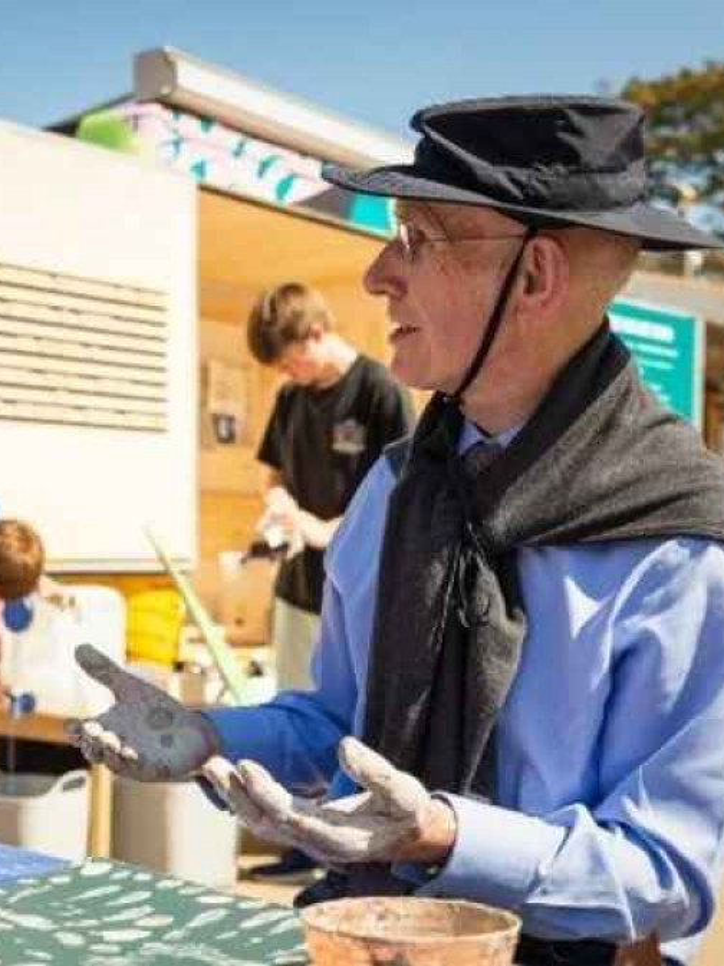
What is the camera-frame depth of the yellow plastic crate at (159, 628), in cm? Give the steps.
Edge pixels: (155, 588), (156, 665)
Actual size parallel to the image plane: about 32.5 cm
Apparent size = sqrt((156 - 155)^2 + (665 - 588)^2) = 77 px
Focal length: about 1460 px
Distance from the camera = focal length * actual size / apparent size = 1460 * 32.5 / 77 = 616.2 cm
